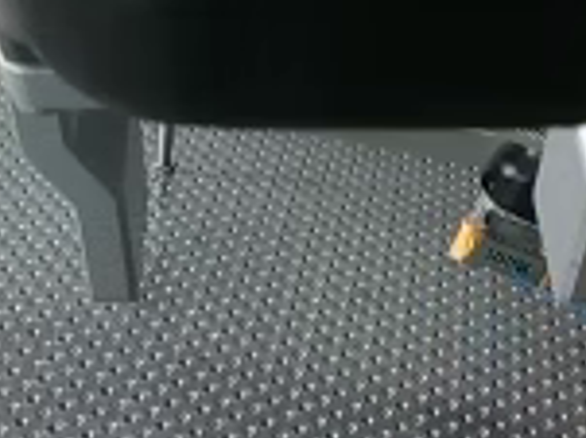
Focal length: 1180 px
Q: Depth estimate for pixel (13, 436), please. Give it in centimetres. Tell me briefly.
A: Relative to the camera, pixel (13, 436) sits at a depth of 67.5 cm.
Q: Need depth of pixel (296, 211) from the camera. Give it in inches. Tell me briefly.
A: The distance between the lens and pixel (296, 211) is 36.1 in.
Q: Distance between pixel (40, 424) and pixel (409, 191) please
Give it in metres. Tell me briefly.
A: Going straight from pixel (40, 424) to pixel (409, 191) covers 0.393 m.
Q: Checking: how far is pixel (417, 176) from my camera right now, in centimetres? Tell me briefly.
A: The distance between the lens and pixel (417, 176) is 98.7 cm.
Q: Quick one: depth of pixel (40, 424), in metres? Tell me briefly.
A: The range from the camera to pixel (40, 424) is 0.686 m.
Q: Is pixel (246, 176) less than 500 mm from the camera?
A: nope
